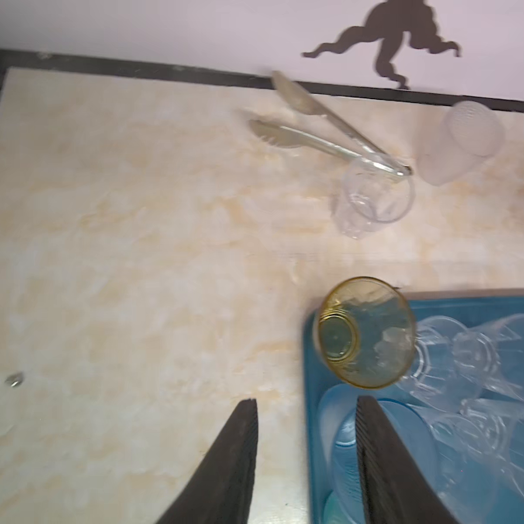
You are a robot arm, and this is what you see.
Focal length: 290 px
With 63 centimeters more along my pointing direction, would I still be short of the tray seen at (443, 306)? Yes or no? Answer: No
Horizontally speaking, is the tray right of the tool tip? Yes or no? Answer: Yes
